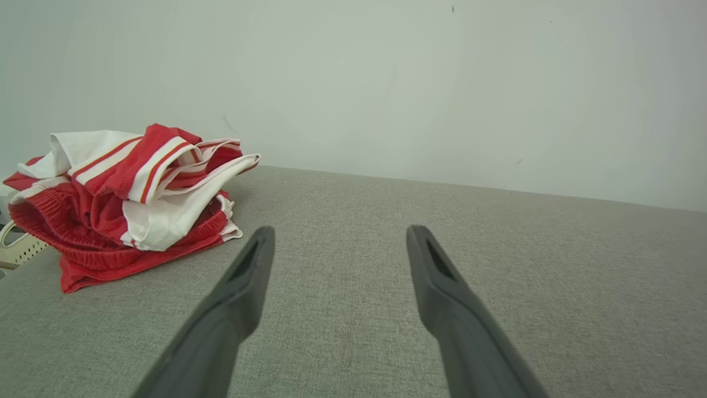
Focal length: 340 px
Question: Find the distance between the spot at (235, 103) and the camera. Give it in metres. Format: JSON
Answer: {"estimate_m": 0.611}

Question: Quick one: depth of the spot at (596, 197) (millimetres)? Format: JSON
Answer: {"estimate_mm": 658}

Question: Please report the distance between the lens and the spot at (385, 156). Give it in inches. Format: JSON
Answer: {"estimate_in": 25.2}

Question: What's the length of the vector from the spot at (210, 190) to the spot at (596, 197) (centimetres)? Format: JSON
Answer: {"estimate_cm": 69.9}

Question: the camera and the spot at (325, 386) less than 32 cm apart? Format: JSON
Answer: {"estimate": true}

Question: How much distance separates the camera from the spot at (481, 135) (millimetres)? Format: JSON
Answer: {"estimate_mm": 619}

